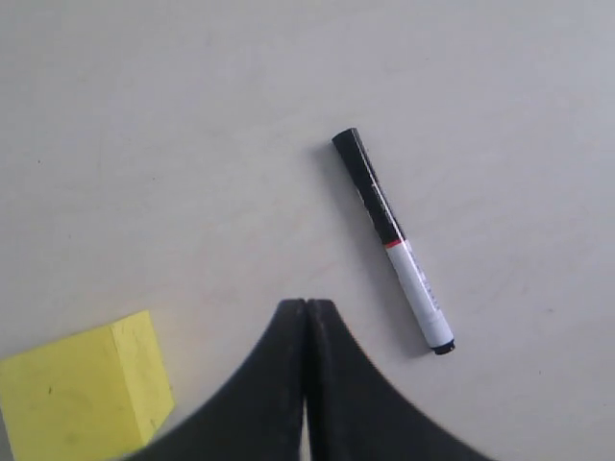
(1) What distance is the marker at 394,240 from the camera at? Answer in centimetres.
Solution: Estimated at 28.9 cm.
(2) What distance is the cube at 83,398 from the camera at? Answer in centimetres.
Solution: Estimated at 23.1 cm.
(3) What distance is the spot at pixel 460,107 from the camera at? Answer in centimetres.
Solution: Estimated at 30.3 cm.
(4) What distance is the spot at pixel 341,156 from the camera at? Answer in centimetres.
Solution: Estimated at 29.7 cm.
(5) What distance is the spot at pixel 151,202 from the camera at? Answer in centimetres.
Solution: Estimated at 29.9 cm.
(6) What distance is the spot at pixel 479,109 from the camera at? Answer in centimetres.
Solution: Estimated at 30.3 cm.
